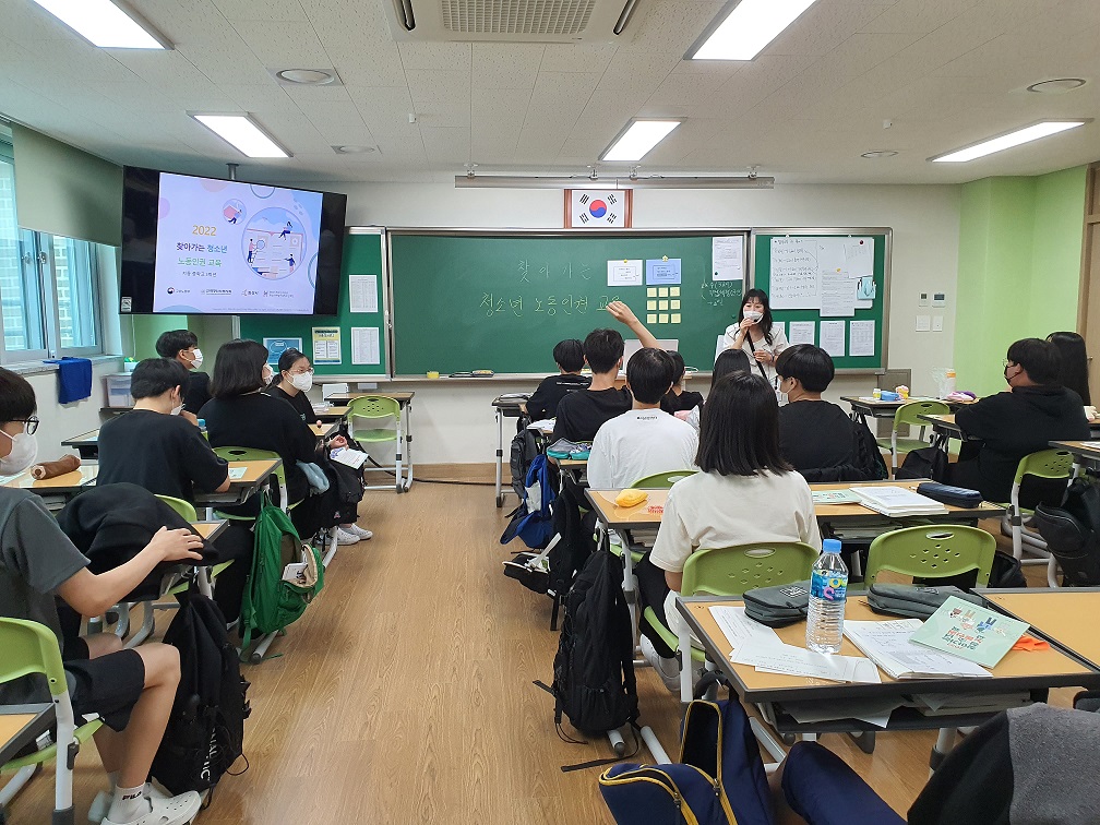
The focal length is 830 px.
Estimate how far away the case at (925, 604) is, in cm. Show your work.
Opposite edges: (867, 598), (984, 604)
Physical span ≈ 23.0 cm
Span in pixels = √((984 - 867)² + (604 - 598)²) = 117 px
Distance = focal length · physical span / span in pixels = 830 · 23.0 / 117 = 163.2 cm
